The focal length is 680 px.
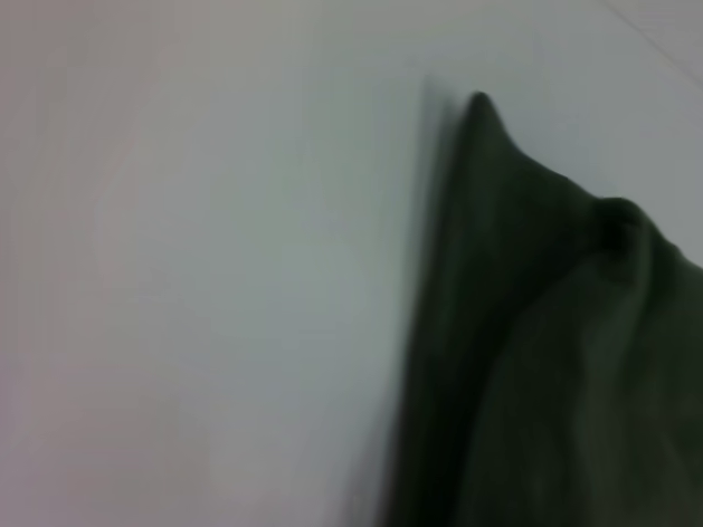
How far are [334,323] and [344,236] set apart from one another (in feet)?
0.098

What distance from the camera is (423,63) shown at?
10.44 inches

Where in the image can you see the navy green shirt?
(553, 364)

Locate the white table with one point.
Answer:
(197, 275)

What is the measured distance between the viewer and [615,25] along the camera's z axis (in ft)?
1.158

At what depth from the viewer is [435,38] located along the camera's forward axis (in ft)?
0.893

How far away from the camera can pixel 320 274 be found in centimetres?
21.5

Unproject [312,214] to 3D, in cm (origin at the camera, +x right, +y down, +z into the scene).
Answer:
(-1.3, -1.6, 21.8)

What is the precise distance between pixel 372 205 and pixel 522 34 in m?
0.129

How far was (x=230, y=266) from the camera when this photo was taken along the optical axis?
19.7 cm

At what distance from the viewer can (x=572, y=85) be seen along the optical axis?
32.0 cm

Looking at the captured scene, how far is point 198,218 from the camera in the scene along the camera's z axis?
0.195m

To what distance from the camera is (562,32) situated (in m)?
0.325

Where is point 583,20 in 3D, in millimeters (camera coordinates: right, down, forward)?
(113, -119, 337)
